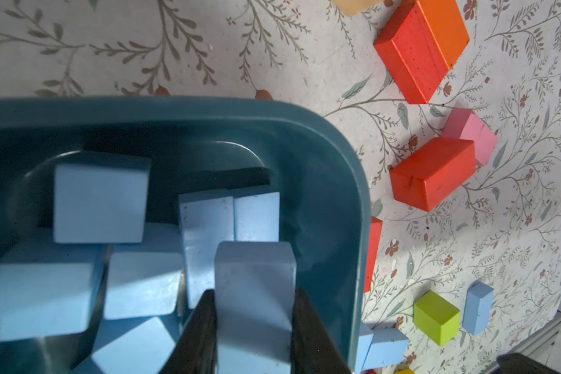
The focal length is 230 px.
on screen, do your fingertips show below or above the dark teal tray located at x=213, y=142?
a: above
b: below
b
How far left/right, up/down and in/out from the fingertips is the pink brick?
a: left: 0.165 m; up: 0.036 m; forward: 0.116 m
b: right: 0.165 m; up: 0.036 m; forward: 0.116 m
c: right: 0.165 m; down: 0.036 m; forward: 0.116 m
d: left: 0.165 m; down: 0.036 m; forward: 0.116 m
b
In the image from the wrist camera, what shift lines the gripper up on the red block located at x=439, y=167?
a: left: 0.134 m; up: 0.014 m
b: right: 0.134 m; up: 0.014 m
b
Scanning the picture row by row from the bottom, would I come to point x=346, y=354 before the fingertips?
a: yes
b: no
a
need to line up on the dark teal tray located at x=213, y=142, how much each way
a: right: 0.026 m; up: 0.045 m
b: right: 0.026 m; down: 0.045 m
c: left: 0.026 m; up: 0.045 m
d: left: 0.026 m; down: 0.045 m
c
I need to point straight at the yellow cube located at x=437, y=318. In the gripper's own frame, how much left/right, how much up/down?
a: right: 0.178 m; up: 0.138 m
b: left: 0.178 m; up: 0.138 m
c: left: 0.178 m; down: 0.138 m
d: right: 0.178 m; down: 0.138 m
d
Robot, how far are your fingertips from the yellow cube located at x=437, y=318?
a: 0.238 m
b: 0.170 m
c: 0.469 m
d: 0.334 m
a
